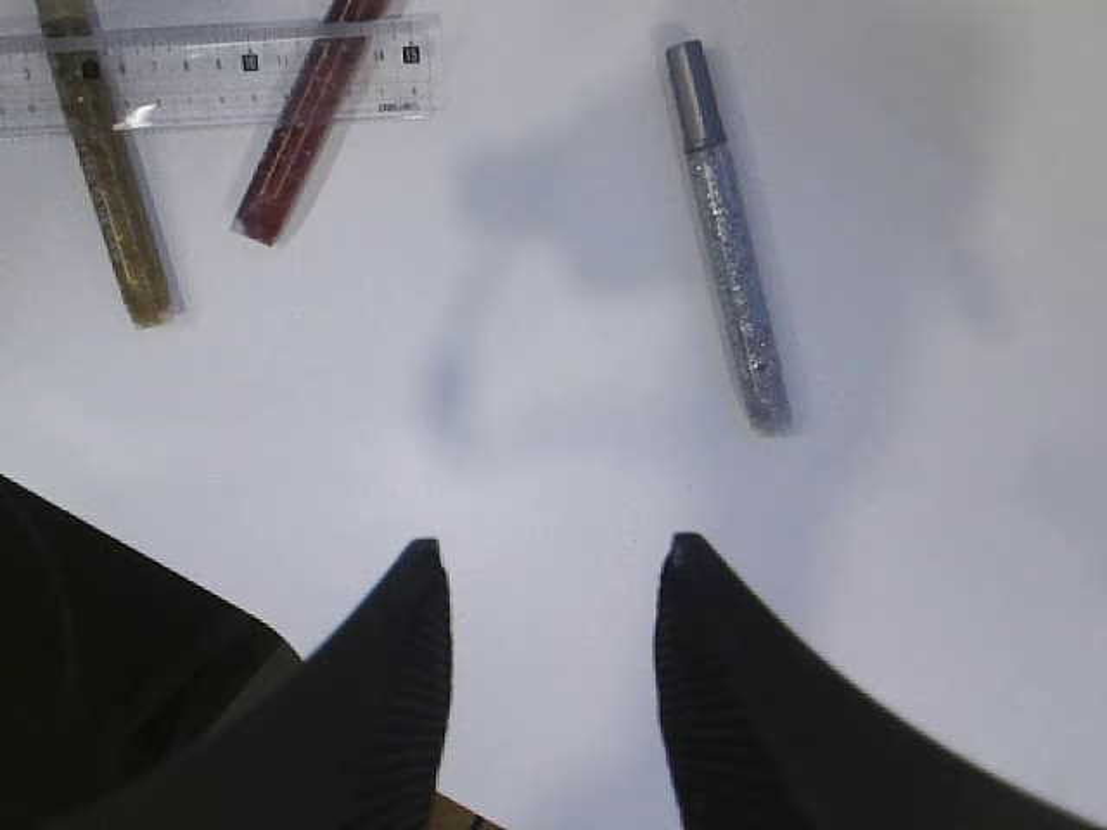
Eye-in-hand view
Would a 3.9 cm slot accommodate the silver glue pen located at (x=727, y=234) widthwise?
Yep.
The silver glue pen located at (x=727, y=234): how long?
12.9 cm.
